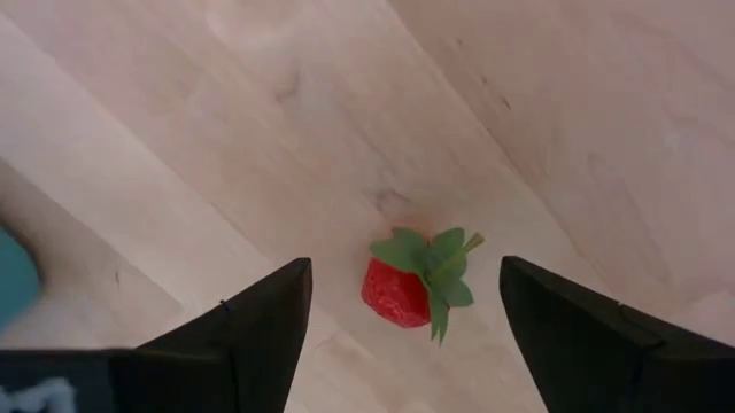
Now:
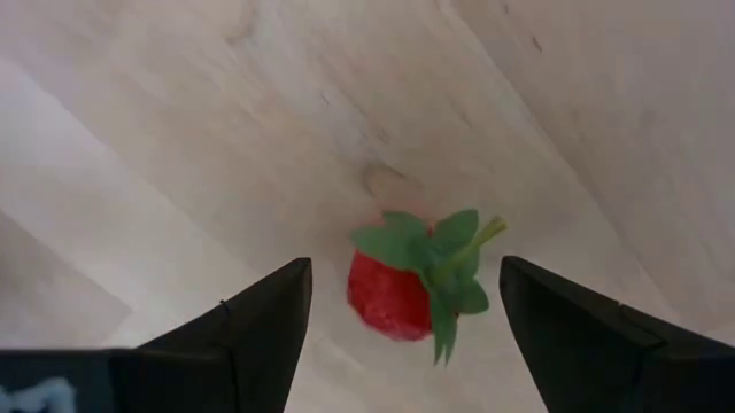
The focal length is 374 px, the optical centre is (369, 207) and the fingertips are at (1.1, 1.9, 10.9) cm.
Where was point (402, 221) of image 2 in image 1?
[408, 237]
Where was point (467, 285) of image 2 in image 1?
[456, 284]
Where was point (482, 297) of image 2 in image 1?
[468, 293]
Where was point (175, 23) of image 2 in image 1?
[237, 85]
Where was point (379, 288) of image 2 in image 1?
[389, 286]
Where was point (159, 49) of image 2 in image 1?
[223, 104]
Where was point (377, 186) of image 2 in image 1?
[388, 207]
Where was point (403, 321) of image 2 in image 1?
[408, 311]
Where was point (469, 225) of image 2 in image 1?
[457, 240]
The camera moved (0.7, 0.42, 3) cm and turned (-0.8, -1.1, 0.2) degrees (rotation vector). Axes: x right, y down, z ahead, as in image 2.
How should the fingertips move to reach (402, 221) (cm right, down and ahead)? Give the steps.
Match in image 1: (408, 237)
Lens distortion: small
Without the rotation = (408, 237) rotated by (0.8, 1.1, -0.2) degrees = (415, 232)
Parallax in x = 415 - 402 = 13 px
Pixels from centre = 415 - 369 = 46 px
Depth = (focal length * move right - pixels from centre * move ahead) / parallax = (374 * 0.7 - 46 * 3) / 13 = (261.8 - 138) / 13 = 123.8 / 13 = 9.5 cm
Right of the camera = (x - centre x) * depth / focal length = (402 - 369) * 9.5 / 374 = 0.8 cm
Down from the camera = (y - centre y) * depth / focal length = (221 - 207) * 9.5 / 374 = 0.4 cm
From the fingertips = (right, down, depth) - fingertips = (0.8, 0.4, 9.5) - (1.1, 1.9, 10.9) = (-0.3, -1.5, -1.4) cm
If I closed now, would that point be between the fingertips? no
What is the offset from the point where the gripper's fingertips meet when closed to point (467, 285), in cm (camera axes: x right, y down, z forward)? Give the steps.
Match in image 1: (456, 284)
Lens distortion: small
Without the rotation = (456, 284) rotated by (0.8, 1.1, -0.2) degrees = (464, 279)
Parallax in y = 279 - 285 = -6 px, too small to triangulate
Estimated depth: about 9.5 cm
Right of the camera = (x - centre x) * depth / focal length = (467 - 369) * 9.5 / 374 = 2.5 cm
Down from the camera = (y - centre y) * depth / focal length = (285 - 207) * 9.5 / 374 = 2.0 cm
From the fingertips = (right, down, depth) - fingertips = (2.5, 2.0, 9.5) - (1.1, 1.9, 10.9) = (1.4, 0.1, -1.4) cm
If I closed now, would that point be between the fingertips? yes
